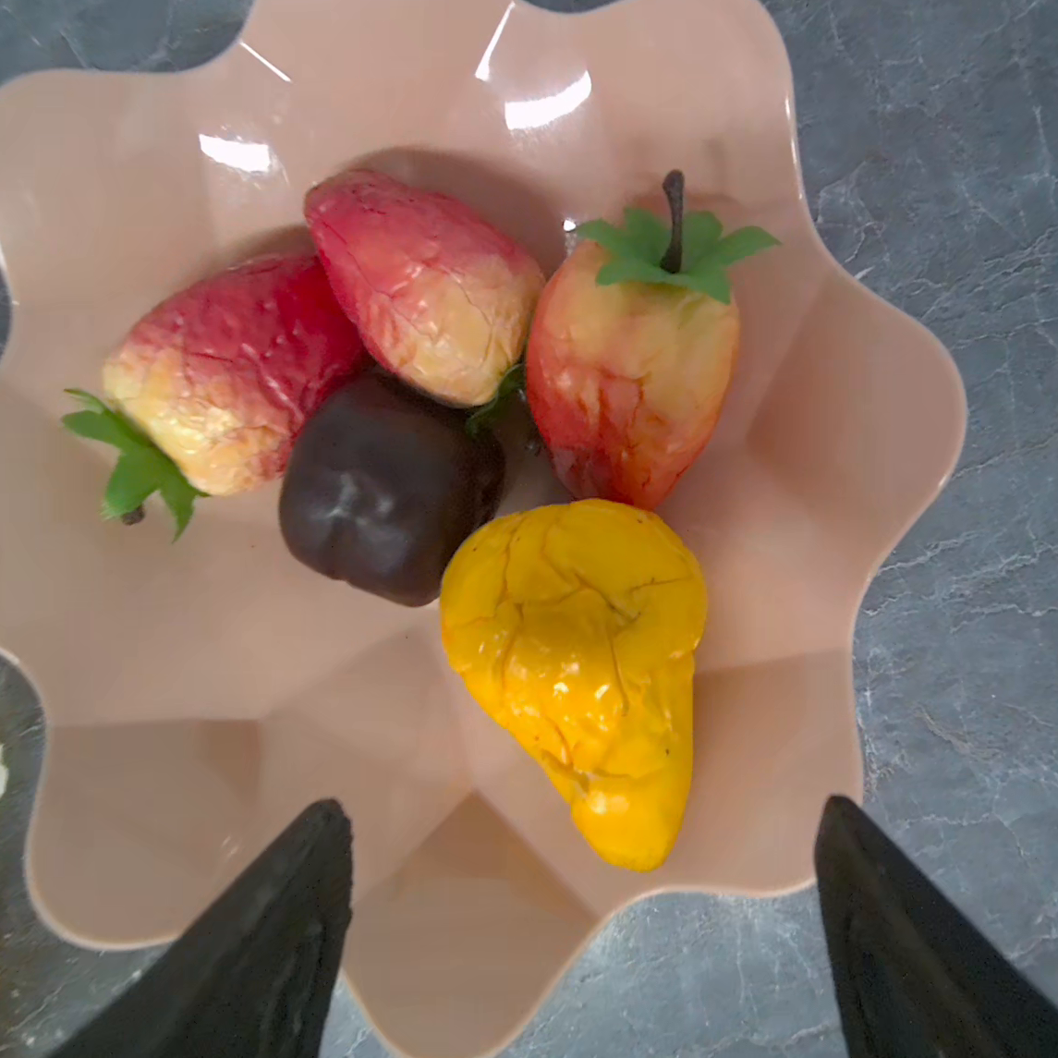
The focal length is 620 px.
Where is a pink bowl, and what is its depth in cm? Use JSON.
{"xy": [142, 680], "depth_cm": 17.8}
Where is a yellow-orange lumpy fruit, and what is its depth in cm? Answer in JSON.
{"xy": [573, 660], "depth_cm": 13.8}
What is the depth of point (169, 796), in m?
0.169
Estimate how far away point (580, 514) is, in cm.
15.1
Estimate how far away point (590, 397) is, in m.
0.156
